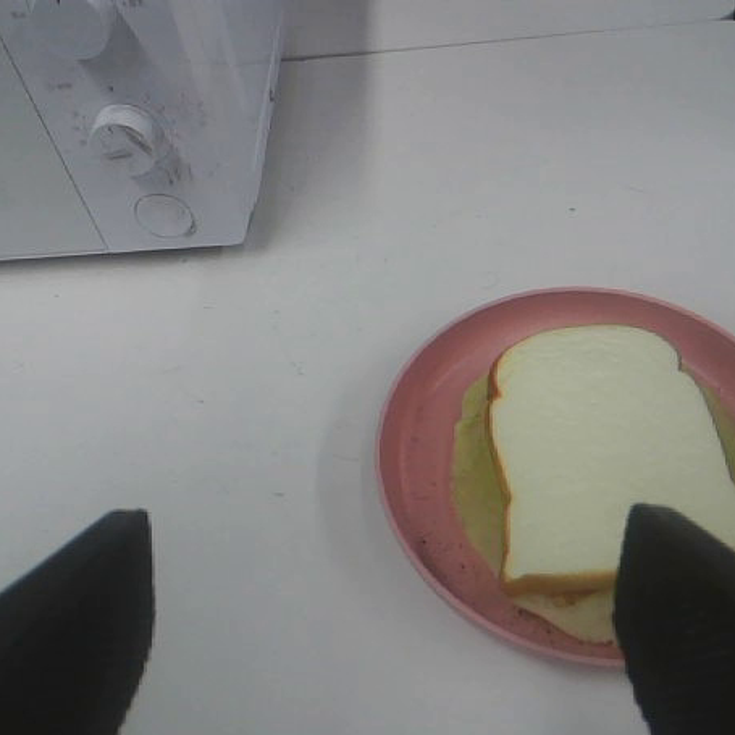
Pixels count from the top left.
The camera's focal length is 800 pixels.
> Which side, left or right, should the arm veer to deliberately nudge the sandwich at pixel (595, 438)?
Right.
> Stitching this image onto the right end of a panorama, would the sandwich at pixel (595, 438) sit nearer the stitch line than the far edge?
No.
